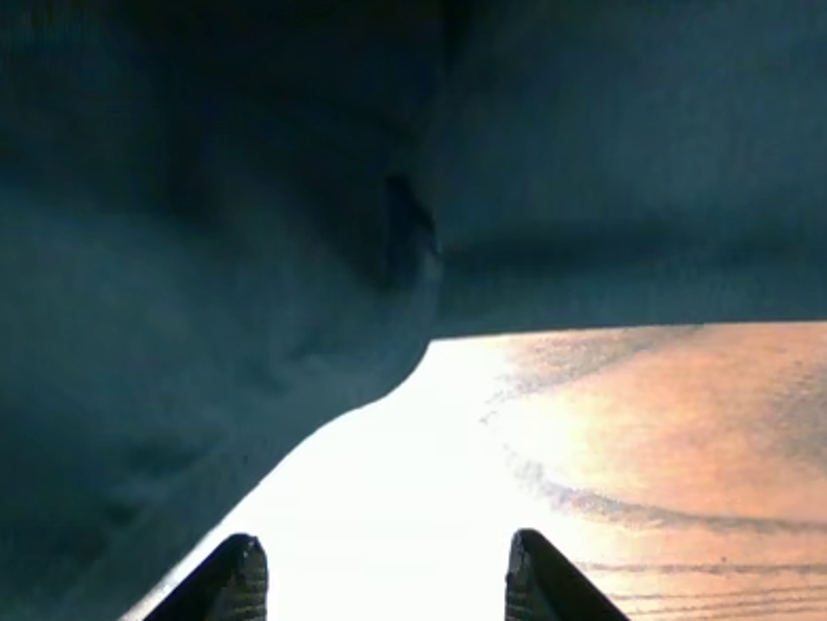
Input: how far left-right is the dark fabric located at (79, 164) relative to the hand
A rough figure will do.
Output: 0.06 meters to the left
Input: How far is the dark fabric located at (79, 164) in front of your fingers, counting only the direction they point? A rough figure will do.
Output: roughly 0.07 meters
